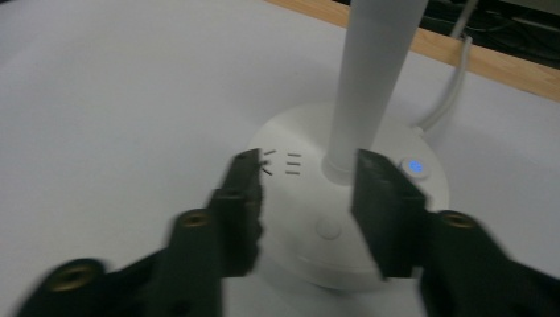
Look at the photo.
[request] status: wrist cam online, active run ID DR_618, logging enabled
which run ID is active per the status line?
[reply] DR_618
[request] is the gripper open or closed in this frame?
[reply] Open
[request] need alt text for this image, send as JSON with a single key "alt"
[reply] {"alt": "Dark robot gripper fingers in front of a round white base with a post and a blue-lit button"}
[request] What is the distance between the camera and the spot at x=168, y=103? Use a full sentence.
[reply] Seen from the camera, the spot at x=168, y=103 lies at a depth of 9.4 inches.
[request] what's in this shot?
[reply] A dark two-fingered gripper is held over the round white base of an upright device with a white post, a blue-lit button and a white cord, on a pale surface with a wooden edge.
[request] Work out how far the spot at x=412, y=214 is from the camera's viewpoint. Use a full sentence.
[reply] From the lens, the spot at x=412, y=214 is about 2.8 inches away.
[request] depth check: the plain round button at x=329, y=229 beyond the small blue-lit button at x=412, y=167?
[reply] no
